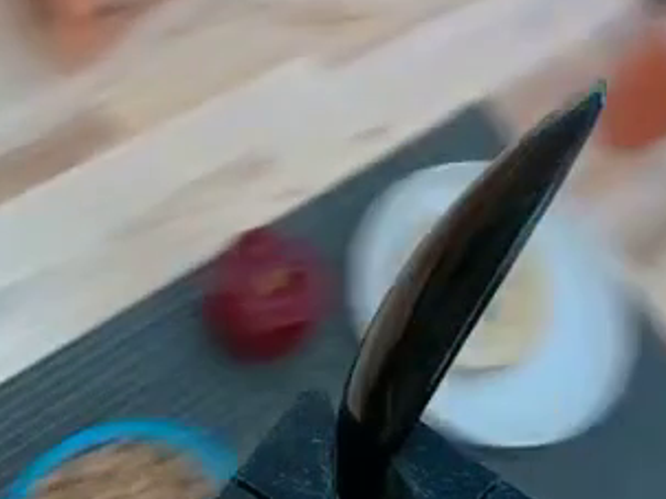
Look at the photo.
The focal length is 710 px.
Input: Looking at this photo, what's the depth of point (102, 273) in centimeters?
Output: About 40.0 cm.
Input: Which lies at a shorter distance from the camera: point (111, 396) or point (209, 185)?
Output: Point (111, 396).
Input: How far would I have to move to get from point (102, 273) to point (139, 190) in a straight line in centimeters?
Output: About 5.8 cm.
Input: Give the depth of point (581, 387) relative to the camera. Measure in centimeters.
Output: About 46.8 cm.
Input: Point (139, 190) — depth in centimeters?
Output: About 42.7 cm.
